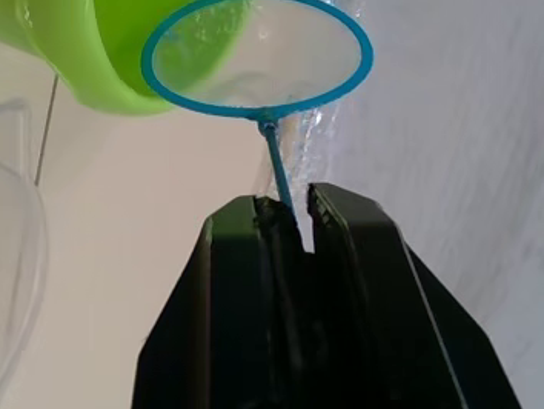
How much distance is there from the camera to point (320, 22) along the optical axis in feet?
0.688

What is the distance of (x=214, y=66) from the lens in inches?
7.78

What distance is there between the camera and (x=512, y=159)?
0.642 meters

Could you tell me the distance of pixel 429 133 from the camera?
66.7 centimetres

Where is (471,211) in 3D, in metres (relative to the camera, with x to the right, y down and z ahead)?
(0.217, 0.007, 0.670)

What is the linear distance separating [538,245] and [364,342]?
25.38 inches

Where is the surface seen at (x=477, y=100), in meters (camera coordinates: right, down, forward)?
(0.217, -0.110, 0.642)

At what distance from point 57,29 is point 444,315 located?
0.164m

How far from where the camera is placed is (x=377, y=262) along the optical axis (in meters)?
0.069

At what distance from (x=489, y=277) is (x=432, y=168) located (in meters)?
0.135

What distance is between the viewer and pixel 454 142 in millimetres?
660

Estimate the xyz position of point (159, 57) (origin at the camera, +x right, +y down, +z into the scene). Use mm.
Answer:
(-36, -47, 188)

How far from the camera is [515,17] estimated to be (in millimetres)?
609

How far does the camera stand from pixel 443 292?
6.8cm

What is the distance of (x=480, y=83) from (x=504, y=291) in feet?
0.743

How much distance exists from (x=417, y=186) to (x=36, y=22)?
1.820 ft

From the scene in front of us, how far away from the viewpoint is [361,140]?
695mm
